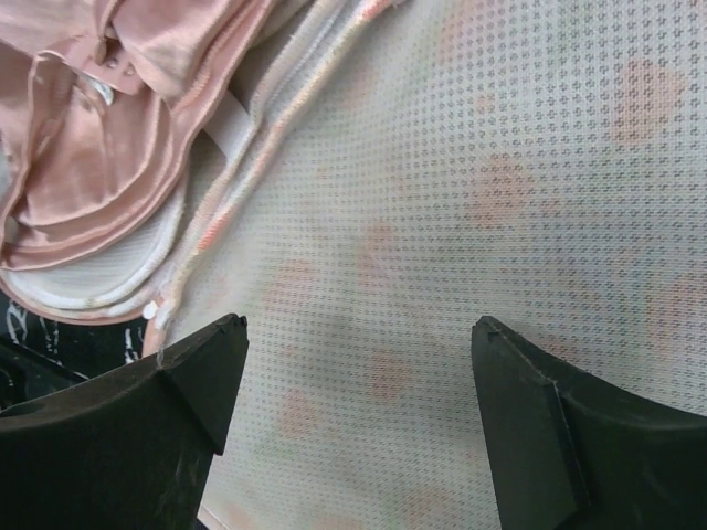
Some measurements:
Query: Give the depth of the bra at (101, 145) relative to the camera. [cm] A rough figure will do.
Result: Maybe 24 cm.
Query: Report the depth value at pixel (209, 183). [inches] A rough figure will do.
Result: Estimated at 8 in.
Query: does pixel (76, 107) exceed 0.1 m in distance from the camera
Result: Yes.
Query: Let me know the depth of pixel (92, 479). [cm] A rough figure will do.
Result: I'd estimate 7 cm.
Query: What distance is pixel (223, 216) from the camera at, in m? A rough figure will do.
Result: 0.21 m from the camera.
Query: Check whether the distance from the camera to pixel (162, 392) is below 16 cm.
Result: Yes.
